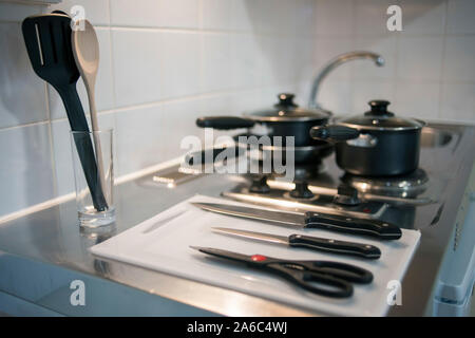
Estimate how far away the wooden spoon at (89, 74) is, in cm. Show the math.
Opposite edges: (76, 19), (106, 197)
Actual size across the line of sight ≈ 25.4 cm
Size in the image = √((106 − 76)² + (197 − 19)²) = 181 px
Focal length ≈ 480 px
Distance = focal length × actual size / size in the image = 480 × 25.4 / 181 = 67.4 cm
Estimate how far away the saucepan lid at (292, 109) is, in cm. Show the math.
Opposite edges: (243, 115), (329, 113)
Actual size across the line of sight ≈ 17.6 cm
Size in the image = √((329 − 243)² + (115 − 113)²) = 86 px
Distance = focal length × actual size / size in the image = 480 × 17.6 / 86 = 98.2 cm
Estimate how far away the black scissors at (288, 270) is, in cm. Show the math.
Opposite edges: (190, 247), (372, 273)
Actual size across the line of sight ≈ 19.5 cm
Size in the image = √((372 − 190)² + (273 − 247)²) = 184 px
Distance = focal length × actual size / size in the image = 480 × 19.5 / 184 = 50.9 cm
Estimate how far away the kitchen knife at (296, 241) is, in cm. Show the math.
Opposite edges: (215, 227), (381, 253)
Actual size across the line of sight ≈ 20.7 cm
Size in the image = √((381 − 215)² + (253 − 227)²) = 168 px
Distance = focal length × actual size / size in the image = 480 × 20.7 / 168 = 59.1 cm
